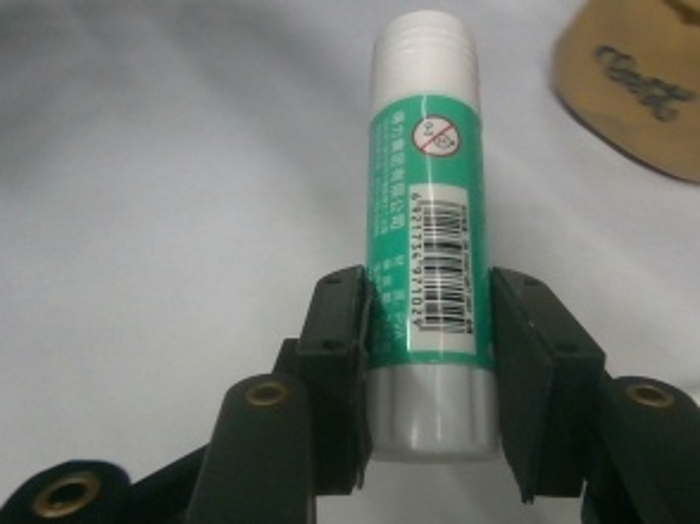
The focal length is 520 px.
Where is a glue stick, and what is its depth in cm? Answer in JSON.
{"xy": [429, 382], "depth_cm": 7.5}
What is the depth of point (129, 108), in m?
0.209
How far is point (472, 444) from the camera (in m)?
0.074
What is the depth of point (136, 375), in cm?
16.1
